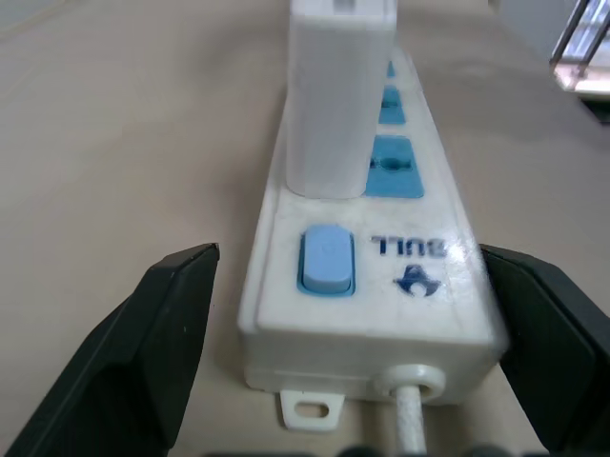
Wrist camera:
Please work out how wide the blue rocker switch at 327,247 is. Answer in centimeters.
1.2 centimeters.

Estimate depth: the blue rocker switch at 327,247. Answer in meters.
0.090 meters.

